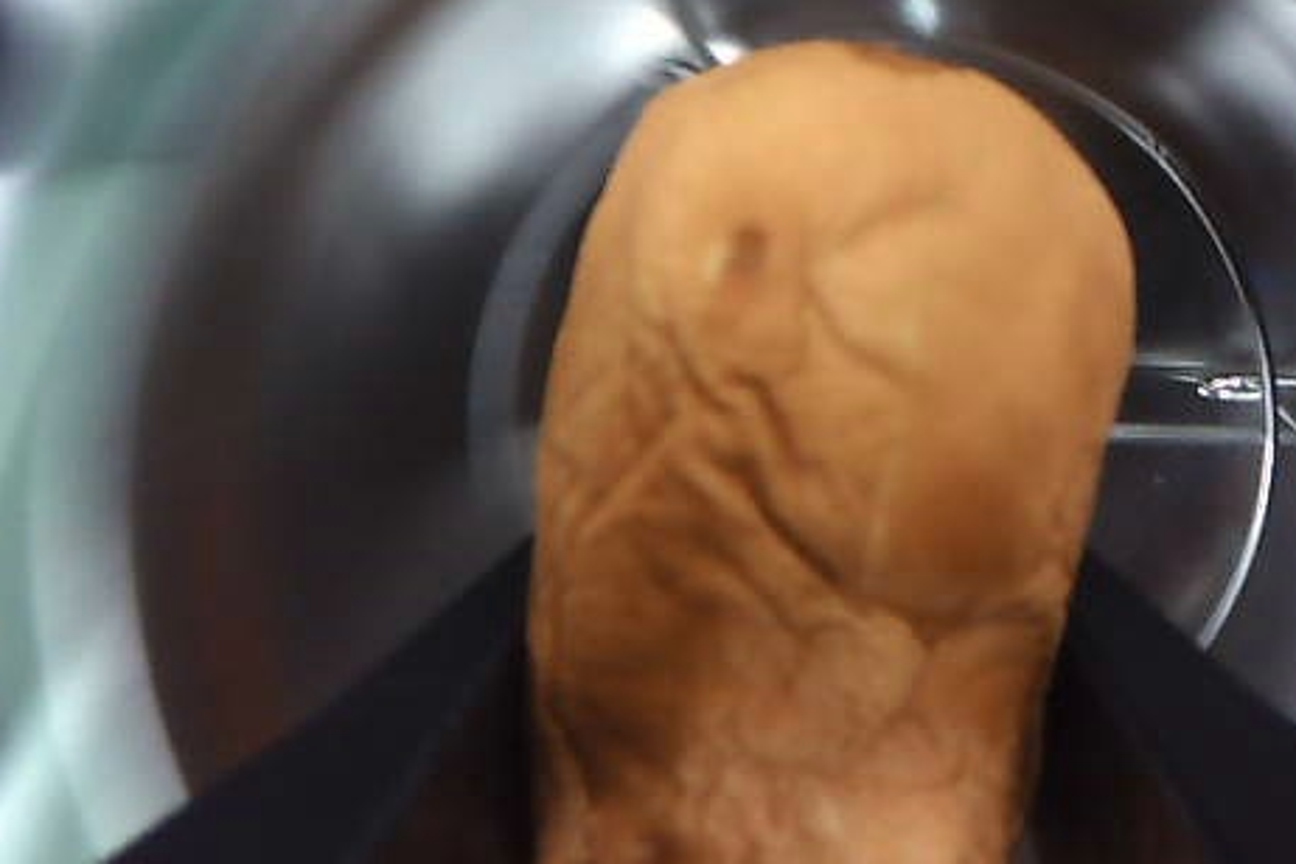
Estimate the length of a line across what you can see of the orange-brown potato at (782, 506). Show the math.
Physical size ≈ 4.1 cm
Edges: (536, 448), (1077, 577)
Size in pixels = √((1077 − 536)² + (577 − 448)²) = 556 px
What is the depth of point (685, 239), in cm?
8.8
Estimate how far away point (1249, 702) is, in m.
0.085
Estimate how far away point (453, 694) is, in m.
0.088
